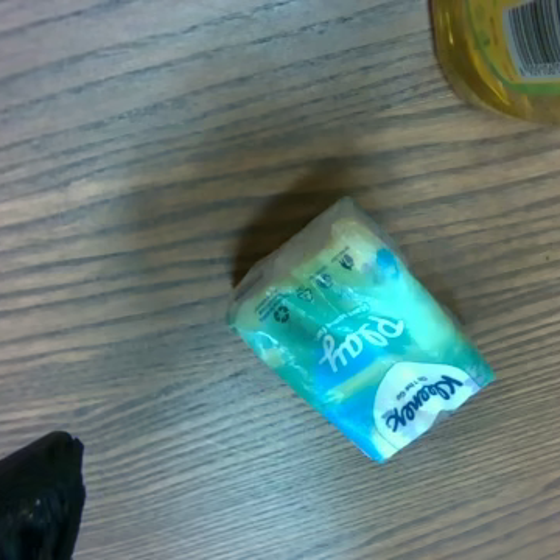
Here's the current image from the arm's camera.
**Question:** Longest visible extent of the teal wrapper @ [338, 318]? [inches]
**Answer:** Around 3 in

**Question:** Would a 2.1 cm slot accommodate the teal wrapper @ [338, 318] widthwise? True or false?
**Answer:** False

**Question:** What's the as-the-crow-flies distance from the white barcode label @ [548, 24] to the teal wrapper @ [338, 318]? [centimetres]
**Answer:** Around 9 cm

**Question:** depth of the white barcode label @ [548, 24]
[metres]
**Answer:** Around 0.09 m

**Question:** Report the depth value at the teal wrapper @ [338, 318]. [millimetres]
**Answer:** Around 143 mm

